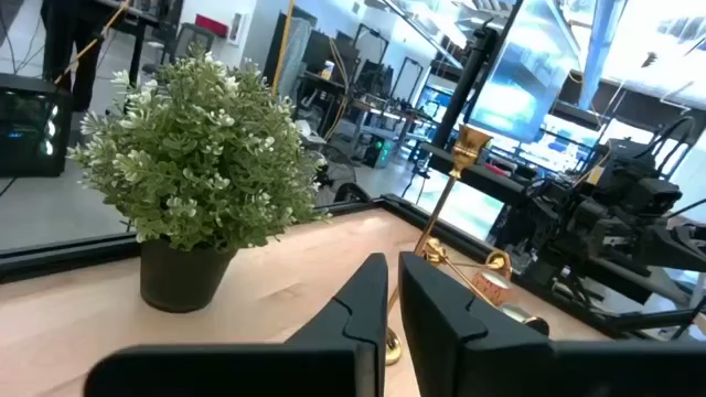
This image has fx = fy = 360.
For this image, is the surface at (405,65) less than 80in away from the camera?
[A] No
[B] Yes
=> A
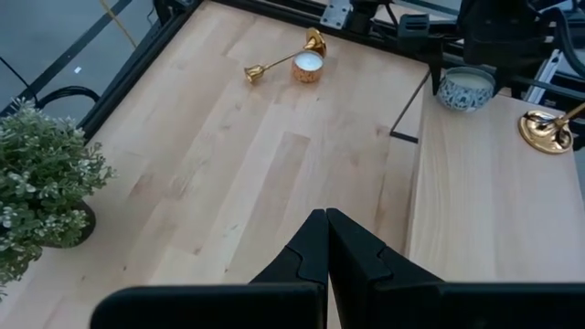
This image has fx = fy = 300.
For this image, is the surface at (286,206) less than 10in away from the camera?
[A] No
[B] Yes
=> A
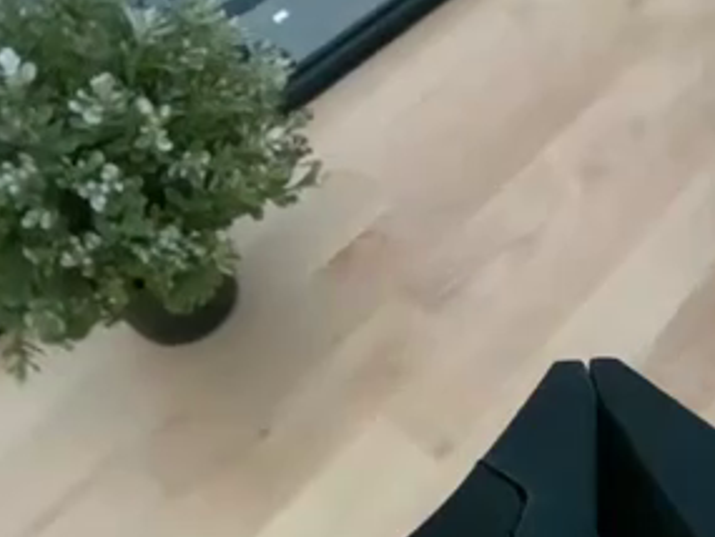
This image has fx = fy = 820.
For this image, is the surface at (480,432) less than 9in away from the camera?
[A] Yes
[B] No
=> B
